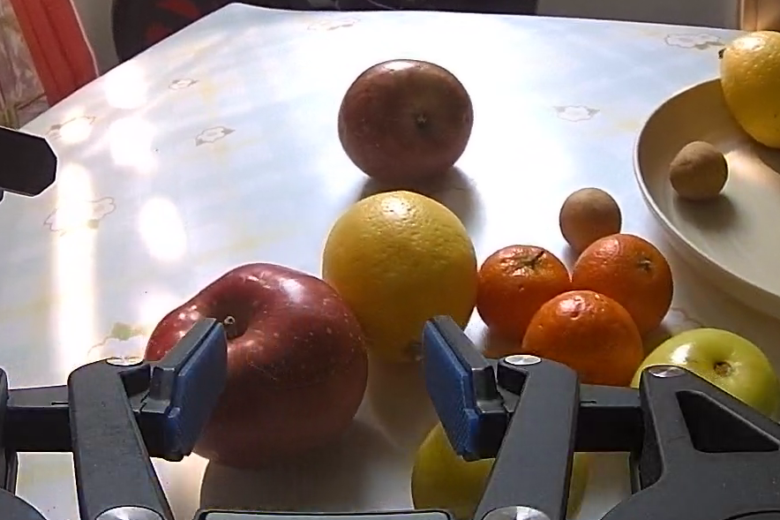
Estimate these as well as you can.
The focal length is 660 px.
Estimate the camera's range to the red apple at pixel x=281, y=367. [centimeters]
17.0 centimeters.

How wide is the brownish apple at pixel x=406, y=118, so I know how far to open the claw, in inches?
It measures about 2.4 inches.

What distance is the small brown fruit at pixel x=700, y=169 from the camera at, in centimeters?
Maybe 25.0 centimeters.

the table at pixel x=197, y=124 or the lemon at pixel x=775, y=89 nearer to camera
The lemon is in front.

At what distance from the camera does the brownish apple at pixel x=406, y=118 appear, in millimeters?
Its depth is about 301 millimeters.

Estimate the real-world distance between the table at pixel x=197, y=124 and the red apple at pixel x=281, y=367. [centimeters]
Just about 29.4 centimeters.

